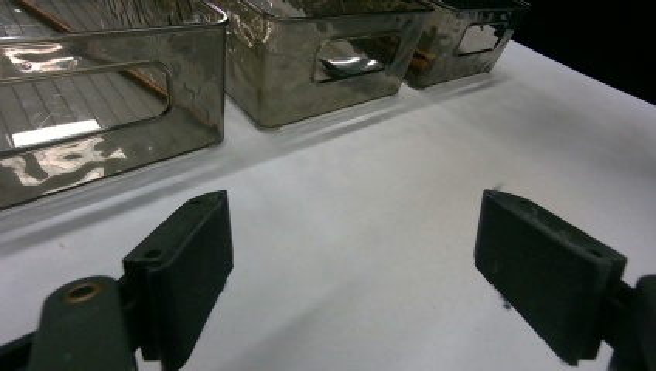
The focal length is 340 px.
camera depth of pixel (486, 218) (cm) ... 9.1
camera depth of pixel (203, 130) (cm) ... 19.5
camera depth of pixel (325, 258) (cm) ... 16.8
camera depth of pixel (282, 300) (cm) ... 14.7
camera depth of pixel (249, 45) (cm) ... 20.1
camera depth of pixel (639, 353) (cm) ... 5.6
